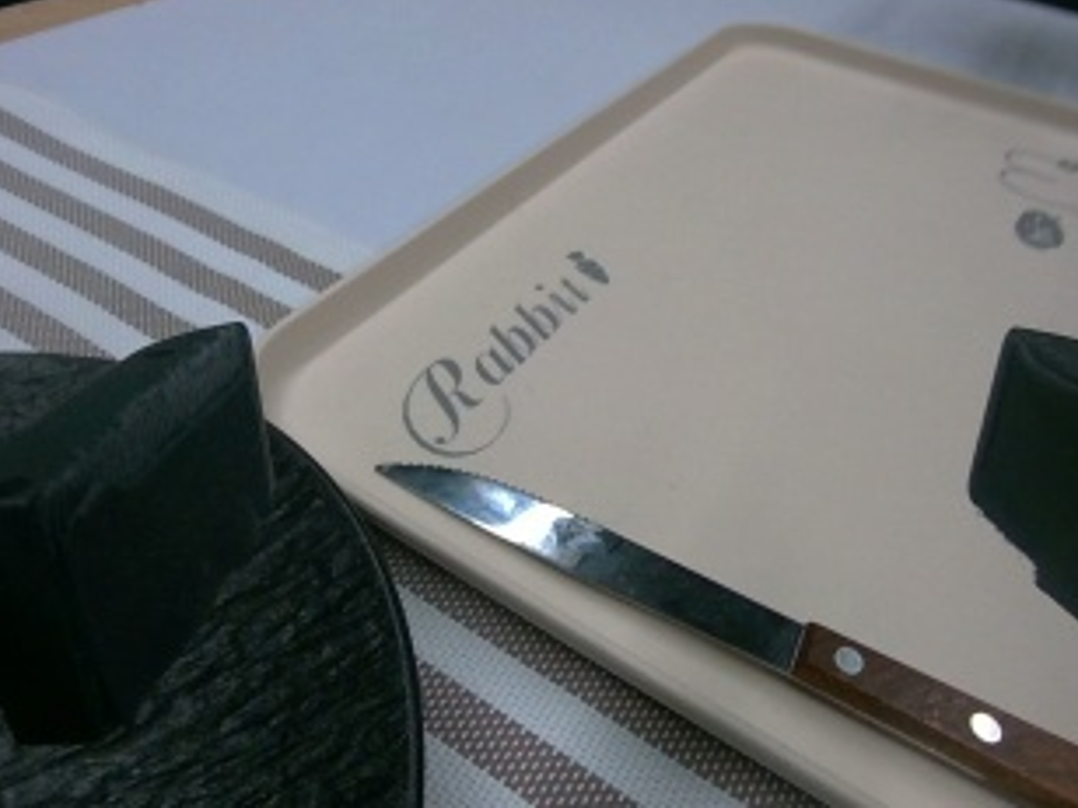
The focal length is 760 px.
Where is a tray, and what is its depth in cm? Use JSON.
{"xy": [684, 334], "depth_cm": 24.4}
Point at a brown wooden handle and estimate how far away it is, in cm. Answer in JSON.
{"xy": [1037, 767], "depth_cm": 14.7}
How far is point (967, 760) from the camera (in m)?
0.150
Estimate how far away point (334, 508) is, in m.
0.160
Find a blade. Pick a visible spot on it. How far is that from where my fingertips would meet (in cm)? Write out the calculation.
Where the fingertips would meet: pixel (635, 402), depth ≈ 11.2 cm
Blade: pixel (537, 526), depth ≈ 18.4 cm
Forward = object depth - fingertip depth = 18.4 - 11.2 = 7.2 cm
Right of the fingertips ≈ -1.7 cm
Down from the fingertips ≈ 3.1 cm
Straight-line distance = √(forward² + right² + down²) = √(7.2² + (-1.7)² + 3.1²) = 8.0 cm
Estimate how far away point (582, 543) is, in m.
0.181
